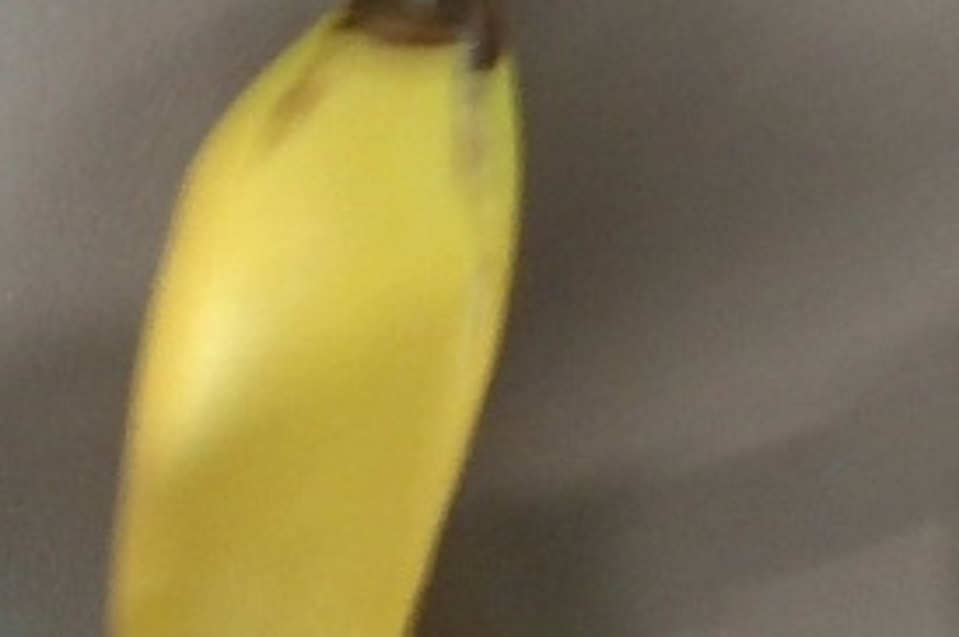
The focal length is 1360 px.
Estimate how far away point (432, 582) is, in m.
0.182
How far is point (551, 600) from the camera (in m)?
0.184
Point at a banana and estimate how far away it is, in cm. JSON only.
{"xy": [341, 243], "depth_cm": 12.3}
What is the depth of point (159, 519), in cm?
13.6
